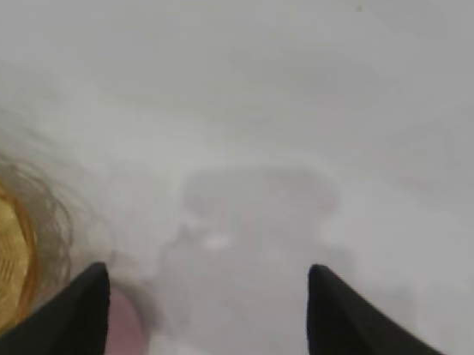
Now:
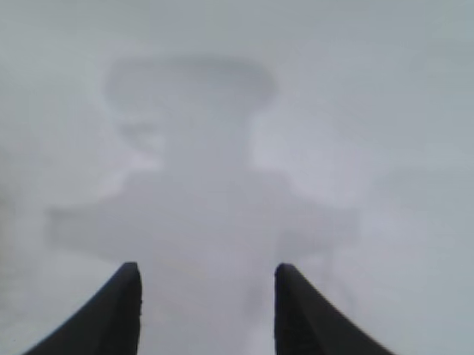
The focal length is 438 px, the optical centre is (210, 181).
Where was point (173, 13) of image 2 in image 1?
[252, 54]
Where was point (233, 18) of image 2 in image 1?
[305, 56]
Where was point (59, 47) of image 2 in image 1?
[155, 85]
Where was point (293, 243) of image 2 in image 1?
[373, 265]
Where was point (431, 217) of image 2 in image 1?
out of view
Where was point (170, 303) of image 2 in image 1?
[246, 323]
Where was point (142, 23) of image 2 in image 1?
[225, 64]
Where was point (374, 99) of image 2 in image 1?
[447, 122]
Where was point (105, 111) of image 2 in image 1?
[190, 137]
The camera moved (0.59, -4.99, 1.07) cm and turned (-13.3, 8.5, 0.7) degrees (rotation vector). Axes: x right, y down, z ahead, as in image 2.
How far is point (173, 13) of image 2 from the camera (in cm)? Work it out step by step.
In image 1: (252, 54)
Lens distortion: small
With the camera's turn undone = (252, 54) rotated by (13.3, -8.5, -0.7) degrees = (185, -66)
Disparity in y = -66 - 13 = -79 px
Pixels from centre = -66 - 181 = -247 px
Depth = (focal length * move down - pixels from centre * move ahead) / disparity = (438 * (-4.99) - (-247) * 1.07) / (-79) = (-2185.62 - (-264.29)) / (-79) = -1921.33 / (-79) = 24.3 cm
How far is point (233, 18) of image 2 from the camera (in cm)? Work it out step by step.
In image 1: (305, 56)
Lens distortion: small
With the camera's turn undone = (305, 56) rotated by (13.3, -8.5, -0.7) degrees = (242, -61)
Disparity in y = -61 - 18 = -79 px
Pixels from centre = -61 - 181 = -242 px
Depth = (focal length * move down - pixels from centre * move ahead) / disparity = (438 * (-4.99) - (-242) * 1.07) / (-79) = (-2185.62 - (-258.94)) / (-79) = -1926.68 / (-79) = 24.4 cm
